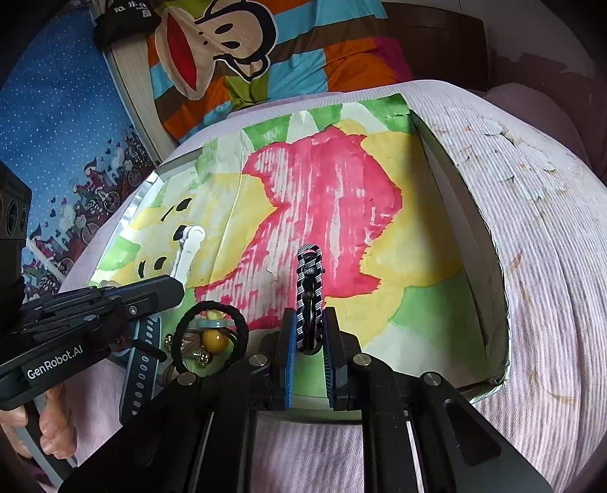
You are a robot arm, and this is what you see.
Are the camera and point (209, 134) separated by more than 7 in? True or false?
true

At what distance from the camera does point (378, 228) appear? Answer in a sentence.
The estimated depth of point (378, 228) from the camera is 6.2 in.

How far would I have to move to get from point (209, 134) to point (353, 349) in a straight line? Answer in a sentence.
Going straight from point (209, 134) to point (353, 349) covers 15.0 in.

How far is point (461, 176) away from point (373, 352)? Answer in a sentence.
Going straight from point (461, 176) to point (373, 352) covers 4.9 in.

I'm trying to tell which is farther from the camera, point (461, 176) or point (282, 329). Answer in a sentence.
In this photo, of point (461, 176) and point (282, 329), the more distant one is point (461, 176).

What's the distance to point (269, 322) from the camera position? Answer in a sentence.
The image puts point (269, 322) at a depth of 5.5 in.

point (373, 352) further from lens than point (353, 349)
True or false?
true

